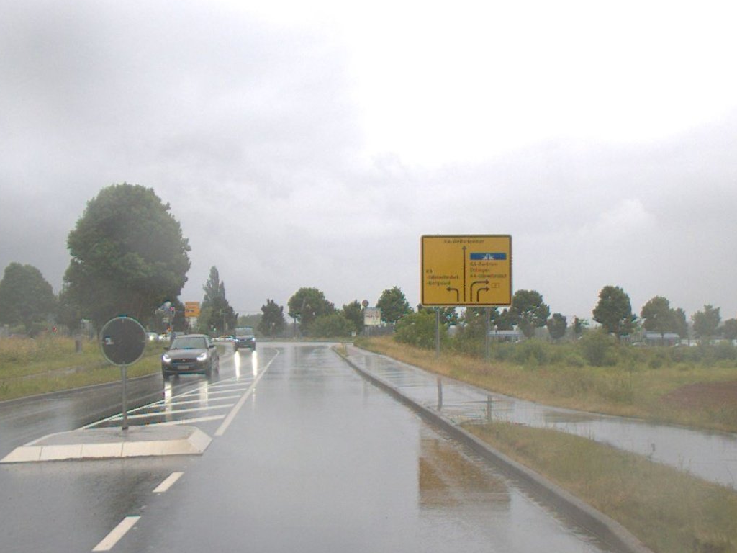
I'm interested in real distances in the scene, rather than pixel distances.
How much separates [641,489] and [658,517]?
143 cm

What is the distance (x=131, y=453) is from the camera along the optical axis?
47.3ft

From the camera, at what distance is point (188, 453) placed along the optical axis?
14393 millimetres

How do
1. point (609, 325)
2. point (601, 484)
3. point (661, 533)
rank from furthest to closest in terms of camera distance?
1. point (609, 325)
2. point (601, 484)
3. point (661, 533)

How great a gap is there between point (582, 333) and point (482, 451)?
3132 centimetres

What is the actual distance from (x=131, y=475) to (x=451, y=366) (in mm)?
24078

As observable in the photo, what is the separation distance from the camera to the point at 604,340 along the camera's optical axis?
4541cm

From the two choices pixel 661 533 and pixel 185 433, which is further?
pixel 185 433

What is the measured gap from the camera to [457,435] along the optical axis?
1722 centimetres

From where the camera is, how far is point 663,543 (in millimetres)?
8087

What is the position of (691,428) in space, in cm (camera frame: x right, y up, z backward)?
(506, -226, -1821)

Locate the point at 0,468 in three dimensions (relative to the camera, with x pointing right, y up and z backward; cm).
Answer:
(-454, -225, -1421)

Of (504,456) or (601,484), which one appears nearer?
(601,484)

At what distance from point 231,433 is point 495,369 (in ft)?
49.6

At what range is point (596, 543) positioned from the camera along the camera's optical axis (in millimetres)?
8811

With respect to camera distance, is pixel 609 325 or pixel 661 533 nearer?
pixel 661 533

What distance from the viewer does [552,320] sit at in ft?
150

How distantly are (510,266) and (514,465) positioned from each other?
33.6 meters

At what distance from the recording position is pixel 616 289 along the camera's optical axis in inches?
1785

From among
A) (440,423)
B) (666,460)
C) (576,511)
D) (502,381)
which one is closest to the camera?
(576,511)

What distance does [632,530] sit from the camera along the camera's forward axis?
869cm

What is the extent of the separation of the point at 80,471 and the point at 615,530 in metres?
7.91

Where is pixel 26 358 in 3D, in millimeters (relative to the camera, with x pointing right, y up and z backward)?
(-14558, -3344, -49165)
